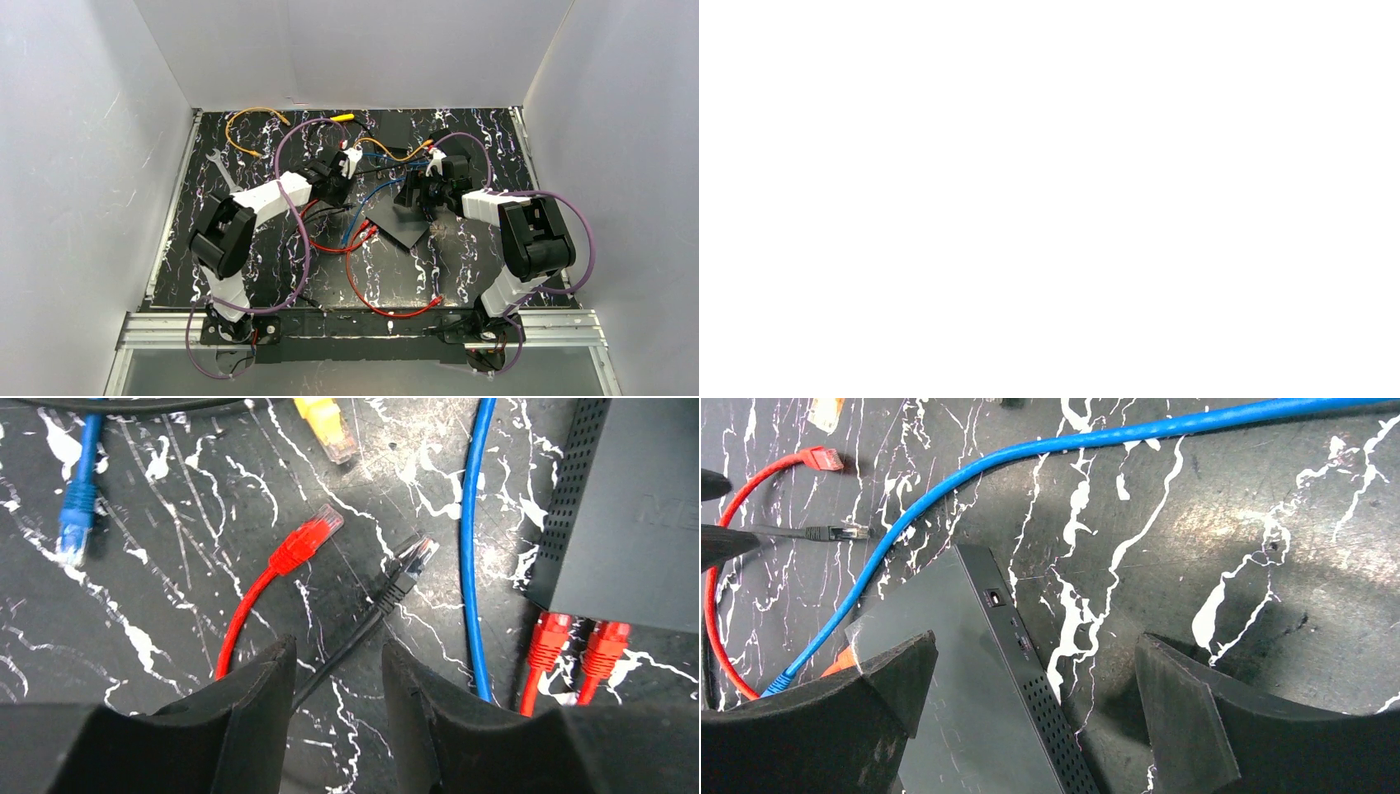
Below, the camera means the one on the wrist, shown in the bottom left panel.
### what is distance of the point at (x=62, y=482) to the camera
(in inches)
7 inches

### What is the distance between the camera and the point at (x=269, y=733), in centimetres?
10 centimetres

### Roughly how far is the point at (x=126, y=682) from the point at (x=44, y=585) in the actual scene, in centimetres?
7 centimetres

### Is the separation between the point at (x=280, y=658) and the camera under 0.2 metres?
Yes

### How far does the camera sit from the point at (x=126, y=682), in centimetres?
21 centimetres

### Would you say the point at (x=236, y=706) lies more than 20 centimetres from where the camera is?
No

